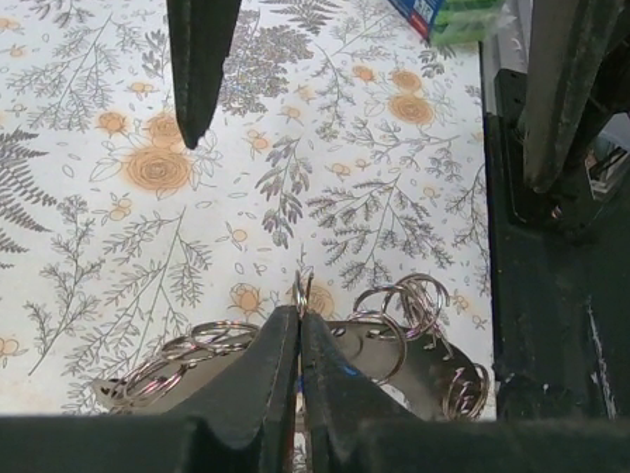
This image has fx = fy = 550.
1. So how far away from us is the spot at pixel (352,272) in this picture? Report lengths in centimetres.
34.9 centimetres.
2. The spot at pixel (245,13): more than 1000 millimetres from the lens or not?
No.
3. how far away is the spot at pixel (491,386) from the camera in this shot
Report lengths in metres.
0.316 metres.
